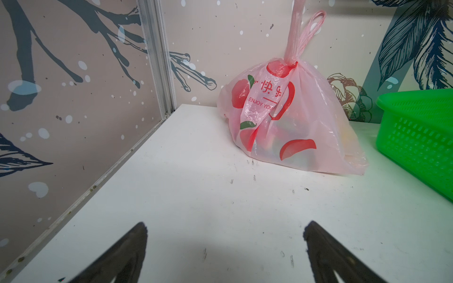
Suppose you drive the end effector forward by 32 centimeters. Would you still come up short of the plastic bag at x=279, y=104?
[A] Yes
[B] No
[B]
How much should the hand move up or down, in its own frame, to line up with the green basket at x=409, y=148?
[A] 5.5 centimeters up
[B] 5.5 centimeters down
[B]
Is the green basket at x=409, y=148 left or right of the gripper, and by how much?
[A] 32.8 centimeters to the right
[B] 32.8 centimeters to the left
[A]
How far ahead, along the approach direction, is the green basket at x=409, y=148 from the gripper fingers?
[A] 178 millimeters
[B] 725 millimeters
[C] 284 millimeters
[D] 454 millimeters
[A]
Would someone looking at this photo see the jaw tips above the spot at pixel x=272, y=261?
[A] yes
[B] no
[A]
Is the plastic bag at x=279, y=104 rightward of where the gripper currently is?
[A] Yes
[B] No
[A]
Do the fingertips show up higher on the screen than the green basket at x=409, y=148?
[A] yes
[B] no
[B]
